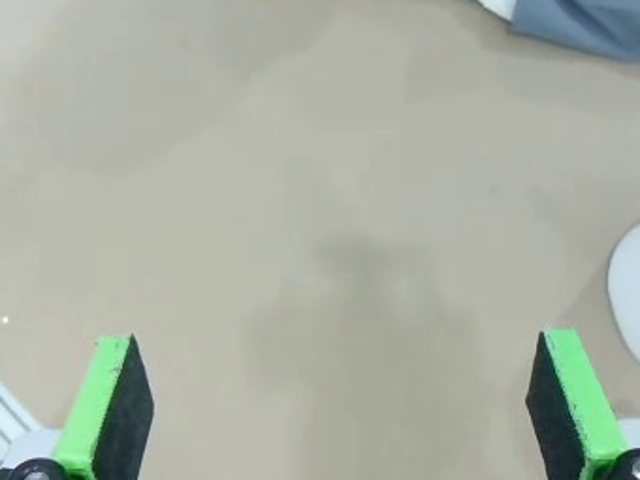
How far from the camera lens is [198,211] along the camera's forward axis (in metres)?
0.541

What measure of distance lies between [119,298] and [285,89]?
0.216 meters

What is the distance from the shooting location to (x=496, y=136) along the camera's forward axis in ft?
1.724

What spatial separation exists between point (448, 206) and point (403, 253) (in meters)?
0.051

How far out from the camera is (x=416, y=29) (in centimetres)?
53.8

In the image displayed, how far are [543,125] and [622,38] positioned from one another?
10.0 centimetres

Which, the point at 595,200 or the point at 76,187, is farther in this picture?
the point at 76,187

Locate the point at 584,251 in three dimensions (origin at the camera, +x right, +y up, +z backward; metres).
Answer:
(0.208, -0.011, -0.512)

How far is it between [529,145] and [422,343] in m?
0.178

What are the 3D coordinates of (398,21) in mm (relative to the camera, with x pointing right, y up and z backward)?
(62, 179, -540)

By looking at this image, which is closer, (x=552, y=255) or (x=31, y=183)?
(x=552, y=255)

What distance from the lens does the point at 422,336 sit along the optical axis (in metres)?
0.518

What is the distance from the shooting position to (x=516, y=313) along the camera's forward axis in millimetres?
513

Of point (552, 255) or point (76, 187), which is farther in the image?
point (76, 187)

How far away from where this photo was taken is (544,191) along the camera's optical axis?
519 mm

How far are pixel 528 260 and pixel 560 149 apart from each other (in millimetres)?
94

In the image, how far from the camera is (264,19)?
550 mm

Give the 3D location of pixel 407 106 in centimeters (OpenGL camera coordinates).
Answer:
(6.9, 10.6, -53.4)

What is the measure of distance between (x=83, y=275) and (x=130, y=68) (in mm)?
177

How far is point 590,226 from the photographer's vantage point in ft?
1.684

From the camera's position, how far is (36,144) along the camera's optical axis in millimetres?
558
